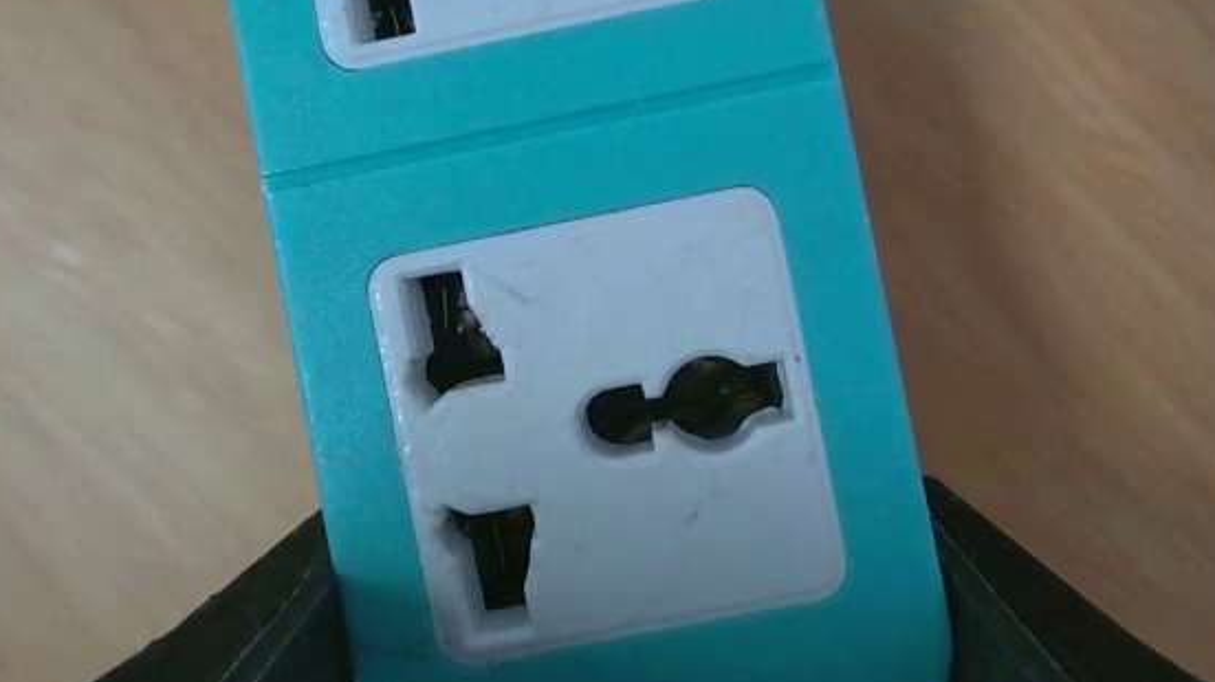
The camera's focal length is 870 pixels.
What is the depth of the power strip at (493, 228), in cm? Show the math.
Real size: about 4.8 cm
Edges: (279, 268), (855, 162)
Size in the image = sqrt((855 - 279)^2 + (268 - 162)^2) = 586 px
Depth = focal length * real size / size in the image = 870 * 4.8 / 586 = 7.1 cm
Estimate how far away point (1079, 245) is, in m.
0.100
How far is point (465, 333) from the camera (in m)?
0.074
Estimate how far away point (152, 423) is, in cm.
10.3
